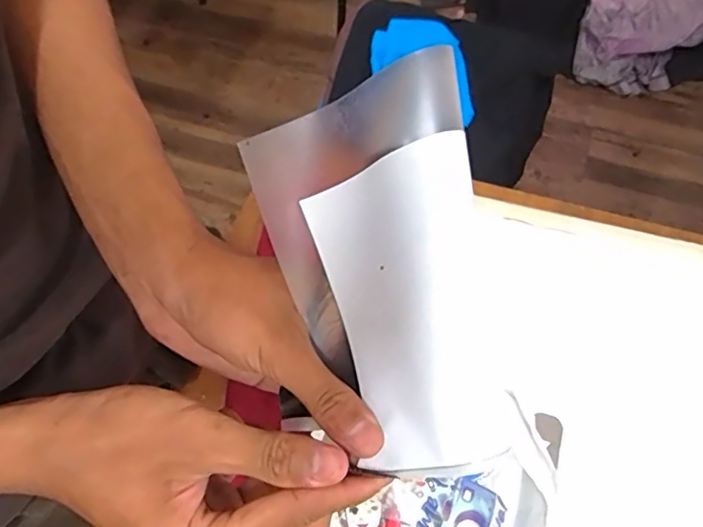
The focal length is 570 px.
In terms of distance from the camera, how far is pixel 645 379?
488 mm

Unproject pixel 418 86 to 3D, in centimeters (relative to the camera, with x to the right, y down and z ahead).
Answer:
(2.9, -7.7, 25.0)

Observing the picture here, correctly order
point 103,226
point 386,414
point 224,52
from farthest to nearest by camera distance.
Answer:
point 224,52 → point 103,226 → point 386,414

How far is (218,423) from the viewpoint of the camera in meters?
0.24

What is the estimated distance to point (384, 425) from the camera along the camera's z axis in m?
0.25

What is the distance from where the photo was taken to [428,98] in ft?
0.82

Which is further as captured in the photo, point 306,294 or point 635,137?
point 635,137

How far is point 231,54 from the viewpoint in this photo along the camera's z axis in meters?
1.91

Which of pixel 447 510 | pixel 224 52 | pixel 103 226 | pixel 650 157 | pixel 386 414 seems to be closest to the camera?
pixel 386 414

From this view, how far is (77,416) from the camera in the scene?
0.23 metres

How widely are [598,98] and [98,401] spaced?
1.88 m

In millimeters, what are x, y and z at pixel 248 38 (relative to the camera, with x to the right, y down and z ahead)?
(-348, -759, 1938)

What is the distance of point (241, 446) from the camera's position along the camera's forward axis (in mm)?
238

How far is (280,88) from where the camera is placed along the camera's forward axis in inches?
72.37

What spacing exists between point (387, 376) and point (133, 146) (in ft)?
0.55

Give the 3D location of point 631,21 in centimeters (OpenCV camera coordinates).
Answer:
(86.6, -75.0, 178.0)

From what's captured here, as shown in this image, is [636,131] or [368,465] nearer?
[368,465]

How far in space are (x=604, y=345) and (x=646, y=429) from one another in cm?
8.2

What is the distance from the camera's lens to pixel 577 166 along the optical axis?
1.74 metres

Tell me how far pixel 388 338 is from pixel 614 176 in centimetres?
166.8

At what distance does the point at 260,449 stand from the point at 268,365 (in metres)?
0.04

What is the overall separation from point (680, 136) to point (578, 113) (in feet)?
0.98
